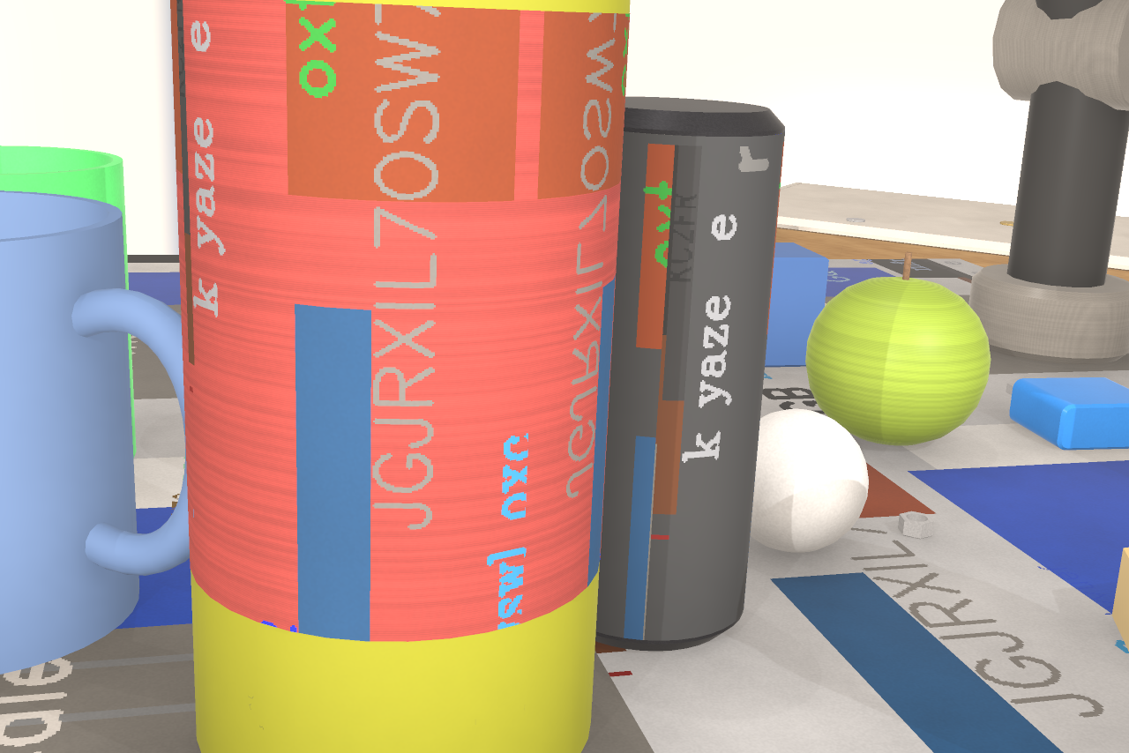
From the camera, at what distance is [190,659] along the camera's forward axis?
323 mm

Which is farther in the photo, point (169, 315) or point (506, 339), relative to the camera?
point (169, 315)

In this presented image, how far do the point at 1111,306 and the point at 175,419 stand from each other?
42.7 centimetres

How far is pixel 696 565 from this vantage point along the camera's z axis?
32.9 cm

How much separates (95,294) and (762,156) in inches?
6.13

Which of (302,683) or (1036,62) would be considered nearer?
(302,683)

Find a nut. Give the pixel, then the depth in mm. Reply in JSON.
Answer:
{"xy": [915, 525], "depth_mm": 417}

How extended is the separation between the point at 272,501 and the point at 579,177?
8.2 cm

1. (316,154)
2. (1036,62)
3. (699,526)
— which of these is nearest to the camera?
(316,154)

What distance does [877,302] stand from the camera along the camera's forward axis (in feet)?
1.59

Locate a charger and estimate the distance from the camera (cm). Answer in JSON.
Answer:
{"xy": [1072, 411], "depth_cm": 50.6}

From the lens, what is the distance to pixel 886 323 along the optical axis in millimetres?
478

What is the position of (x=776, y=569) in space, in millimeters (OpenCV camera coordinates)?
(62, 56, 391)

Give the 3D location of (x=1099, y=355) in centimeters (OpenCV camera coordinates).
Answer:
(25.4, -1.0, 63.7)

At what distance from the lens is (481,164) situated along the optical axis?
23.0 cm

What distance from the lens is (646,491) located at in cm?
32.2

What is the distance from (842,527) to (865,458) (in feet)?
0.36

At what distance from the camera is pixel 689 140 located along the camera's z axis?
29.9cm

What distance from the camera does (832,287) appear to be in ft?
2.60
